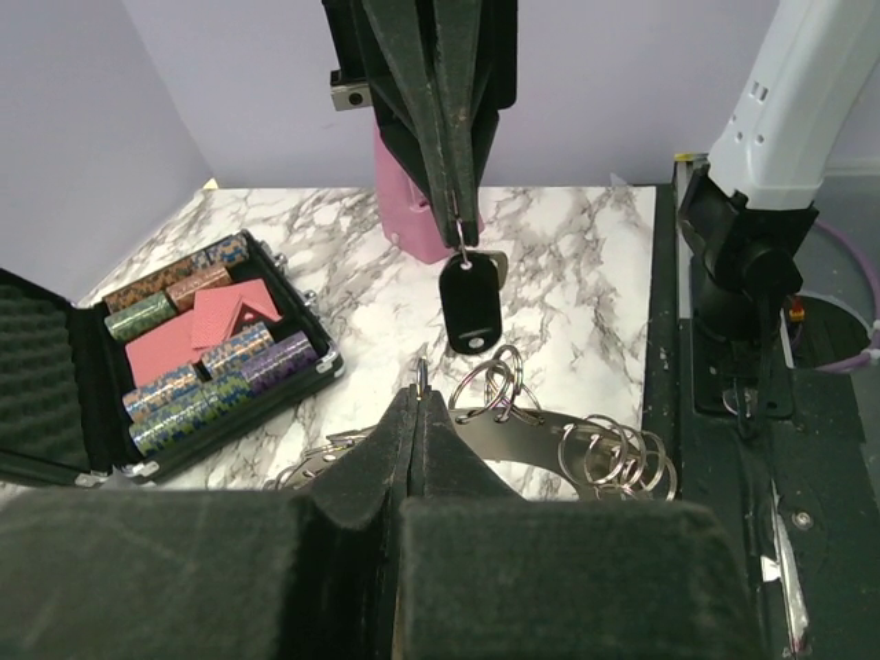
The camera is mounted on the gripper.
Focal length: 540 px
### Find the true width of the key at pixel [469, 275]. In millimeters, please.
About 21 mm

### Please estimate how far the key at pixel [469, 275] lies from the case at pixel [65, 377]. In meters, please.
About 0.505 m

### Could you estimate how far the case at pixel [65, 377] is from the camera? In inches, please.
About 20.4 in

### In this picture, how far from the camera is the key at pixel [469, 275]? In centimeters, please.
About 19.0 cm

